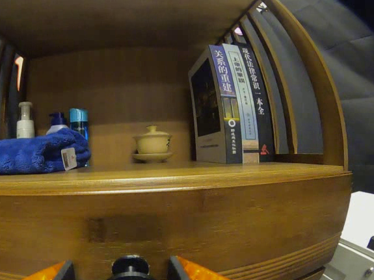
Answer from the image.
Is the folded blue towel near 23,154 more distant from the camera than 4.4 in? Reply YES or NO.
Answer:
YES
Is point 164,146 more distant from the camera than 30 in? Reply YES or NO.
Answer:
NO
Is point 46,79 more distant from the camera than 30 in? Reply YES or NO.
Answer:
NO
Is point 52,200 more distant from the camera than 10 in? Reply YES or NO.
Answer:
NO
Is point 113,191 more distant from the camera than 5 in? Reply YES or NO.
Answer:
YES
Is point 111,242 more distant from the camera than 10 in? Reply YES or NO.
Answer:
NO
